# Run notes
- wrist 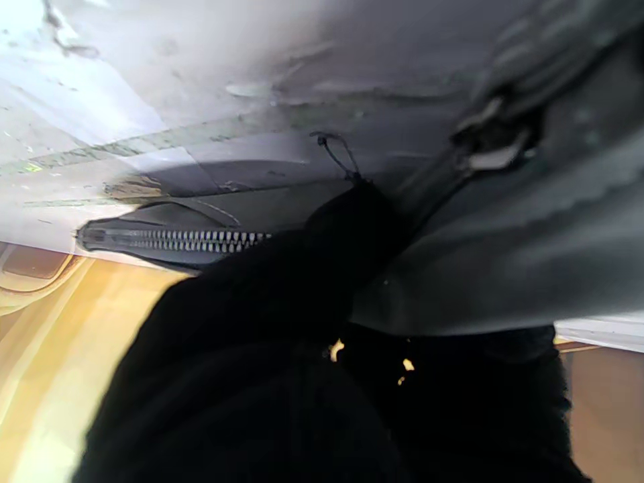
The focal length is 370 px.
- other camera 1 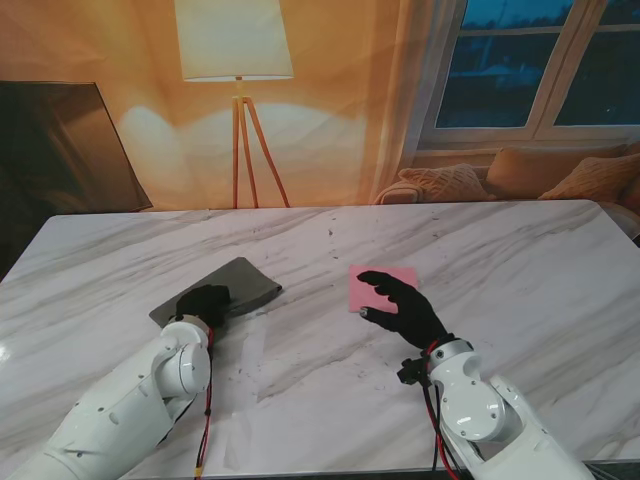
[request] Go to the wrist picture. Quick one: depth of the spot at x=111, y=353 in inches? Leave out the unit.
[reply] 18.4
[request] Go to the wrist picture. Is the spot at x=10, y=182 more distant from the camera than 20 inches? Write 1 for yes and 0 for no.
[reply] 0
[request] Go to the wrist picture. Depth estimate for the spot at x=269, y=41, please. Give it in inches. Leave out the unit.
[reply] 2.7
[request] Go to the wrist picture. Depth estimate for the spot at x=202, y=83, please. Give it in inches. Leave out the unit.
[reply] 3.4
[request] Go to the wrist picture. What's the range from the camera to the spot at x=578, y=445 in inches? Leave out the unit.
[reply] 16.1
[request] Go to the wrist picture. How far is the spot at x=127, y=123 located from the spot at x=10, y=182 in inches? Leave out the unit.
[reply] 5.8
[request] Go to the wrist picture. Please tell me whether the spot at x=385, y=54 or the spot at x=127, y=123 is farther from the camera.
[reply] spot at x=127, y=123
